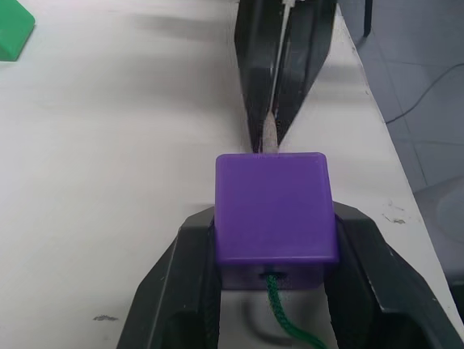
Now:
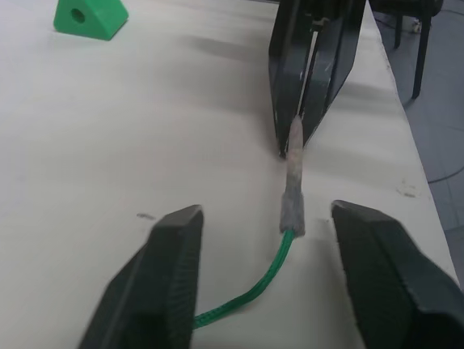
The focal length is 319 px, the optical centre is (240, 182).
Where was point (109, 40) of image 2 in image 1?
[15, 60]
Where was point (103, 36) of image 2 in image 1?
[6, 58]
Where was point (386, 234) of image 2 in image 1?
on the gripper
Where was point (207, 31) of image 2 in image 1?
[138, 29]
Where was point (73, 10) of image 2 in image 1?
out of view
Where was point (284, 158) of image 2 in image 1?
moved
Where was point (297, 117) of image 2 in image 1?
moved
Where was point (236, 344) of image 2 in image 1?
out of view
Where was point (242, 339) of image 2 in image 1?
out of view
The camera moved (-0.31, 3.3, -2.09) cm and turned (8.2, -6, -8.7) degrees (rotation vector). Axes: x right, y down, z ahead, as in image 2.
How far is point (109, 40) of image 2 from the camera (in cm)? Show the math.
Same point in image 1: (15, 60)
Lens distortion: small
With the camera's turn undone = (15, 60) rotated by (-8.2, 6, 8.7) degrees = (86, 89)
Disparity in y = 89 - 40 = 49 px
Pixels from centre = 89 - 182 = -93 px
Depth = (focal length * move down - pixels from centre * move ahead) / disparity = (319 * 3.3 - (-93) * (-2.09)) / 49 = (1052.7 - 194.37) / 49 = 858.33 / 49 = 17.5 cm
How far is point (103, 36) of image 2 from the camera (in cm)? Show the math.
Same point in image 1: (6, 58)
Lens distortion: small
With the camera's turn undone = (6, 58) rotated by (-8.2, 6, 8.7) degrees = (79, 86)
Disparity in y = 86 - 36 = 50 px
Pixels from centre = 86 - 182 = -96 px
Depth = (focal length * move down - pixels from centre * move ahead) / disparity = (319 * 3.3 - (-96) * (-2.09)) / 50 = (1052.7 - 200.64) / 50 = 852.06 / 50 = 17.0 cm
